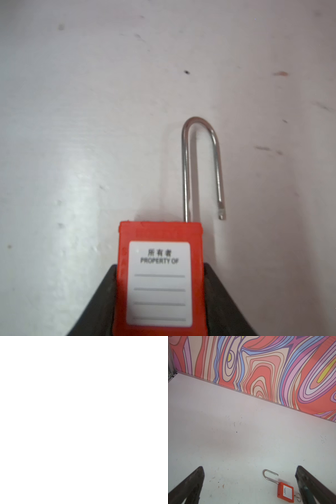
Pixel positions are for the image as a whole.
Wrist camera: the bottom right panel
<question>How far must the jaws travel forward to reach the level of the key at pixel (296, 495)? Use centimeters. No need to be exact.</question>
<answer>11 centimeters.</answer>
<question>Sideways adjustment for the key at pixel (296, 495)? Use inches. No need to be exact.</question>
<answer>Roughly 6 inches to the right for the key at pixel (296, 495).</answer>
